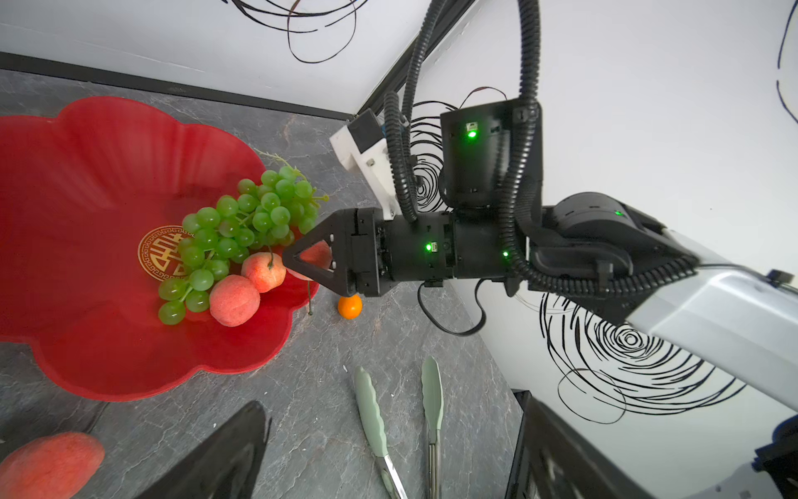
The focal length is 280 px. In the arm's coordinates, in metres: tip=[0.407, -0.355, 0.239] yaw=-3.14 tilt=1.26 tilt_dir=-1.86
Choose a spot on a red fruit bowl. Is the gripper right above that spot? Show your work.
Red fruit bowl: pixel (109, 170)
Going straight down, the gripper lands at: (204, 463)
Gap right in the picture ≈ -0.160 m
Gap up in the picture ≈ 0.198 m
Picture right, in the arm's axes = (cos(yaw), sin(yaw)) = (cos(-3.14), sin(-3.14)) = (-1.000, -0.002)
Picture up, in the arm's axes = (-sin(yaw), cos(yaw)) = (0.002, -1.000)
Move = gap right × picture right + gap up × picture up = -0.160 × (-1.000, -0.002) + 0.198 × (0.002, -1.000) = (0.160, -0.198) m
New position = tip + move = (0.407, -0.355) + (0.160, -0.198) = (0.567, -0.553) m
Length of the move = √(0.160² + (-0.198)²) = 0.255 m
Lined up (within 0.02 m)? 0.255 ≥ 0.02, so no
